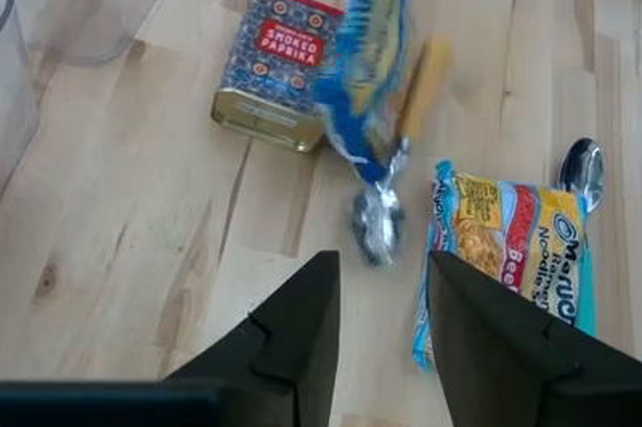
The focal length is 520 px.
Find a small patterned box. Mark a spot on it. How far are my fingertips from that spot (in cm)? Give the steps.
Where the fingertips would meet: pixel (388, 270), depth ~ 11.0 cm
Small patterned box: pixel (288, 29), depth ~ 30.9 cm
Forward = object depth - fingertip depth = 30.9 - 11.0 = 19.9 cm
Right of the fingertips ~ -4.1 cm
Down from the fingertips ~ -10.8 cm
Total distance = sqrt(forward**2 + right**2 + down**2) = sqrt(19.9**2 + (-4.1)**2 + (-10.8)**2) = 23.0 cm
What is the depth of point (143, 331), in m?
0.276
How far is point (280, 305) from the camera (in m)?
0.078
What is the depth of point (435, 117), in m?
0.376
